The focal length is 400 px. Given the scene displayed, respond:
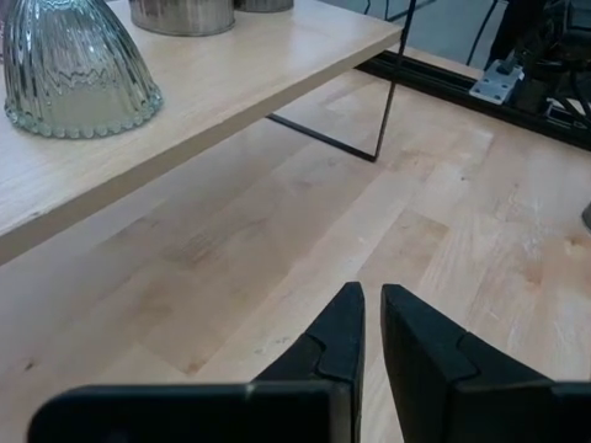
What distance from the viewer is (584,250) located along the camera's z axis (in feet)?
1.205

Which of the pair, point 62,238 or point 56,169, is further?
point 62,238

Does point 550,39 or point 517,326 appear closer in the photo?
point 517,326

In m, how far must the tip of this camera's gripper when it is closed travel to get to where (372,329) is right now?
0.196

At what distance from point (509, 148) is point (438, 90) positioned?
15.2 cm

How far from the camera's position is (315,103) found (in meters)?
0.549

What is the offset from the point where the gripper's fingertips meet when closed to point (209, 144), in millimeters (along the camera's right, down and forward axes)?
(-63, -59, 100)

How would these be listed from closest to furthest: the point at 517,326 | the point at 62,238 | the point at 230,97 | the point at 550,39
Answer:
1. the point at 230,97
2. the point at 517,326
3. the point at 62,238
4. the point at 550,39

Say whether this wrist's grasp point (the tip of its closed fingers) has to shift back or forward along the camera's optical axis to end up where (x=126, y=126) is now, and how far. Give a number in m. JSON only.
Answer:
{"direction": "forward", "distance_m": 0.085}

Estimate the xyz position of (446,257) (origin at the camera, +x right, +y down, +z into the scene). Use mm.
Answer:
(136, 33, 349)

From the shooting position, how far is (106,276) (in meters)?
0.313

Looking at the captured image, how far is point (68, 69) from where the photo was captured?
179 millimetres

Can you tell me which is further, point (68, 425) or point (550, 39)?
point (550, 39)

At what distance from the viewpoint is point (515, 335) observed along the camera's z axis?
11.49 inches

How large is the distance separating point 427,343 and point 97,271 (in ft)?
0.993

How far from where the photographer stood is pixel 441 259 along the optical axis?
347 mm

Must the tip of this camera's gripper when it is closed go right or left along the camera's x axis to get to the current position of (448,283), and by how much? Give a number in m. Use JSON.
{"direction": "right", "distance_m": 0.110}

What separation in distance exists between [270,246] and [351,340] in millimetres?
276

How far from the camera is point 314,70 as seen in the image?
26.8 centimetres

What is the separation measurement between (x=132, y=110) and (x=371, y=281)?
21.5cm

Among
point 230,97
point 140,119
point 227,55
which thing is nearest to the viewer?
point 140,119

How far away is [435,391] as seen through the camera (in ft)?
0.207

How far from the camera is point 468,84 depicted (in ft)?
1.989

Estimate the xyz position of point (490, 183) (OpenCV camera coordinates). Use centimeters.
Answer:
(22.4, -4.3, 43.8)

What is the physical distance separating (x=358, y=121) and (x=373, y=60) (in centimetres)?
18.3

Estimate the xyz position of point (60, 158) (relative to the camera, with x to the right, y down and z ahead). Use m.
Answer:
(-0.098, -0.027, 0.175)

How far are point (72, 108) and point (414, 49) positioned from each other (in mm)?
687
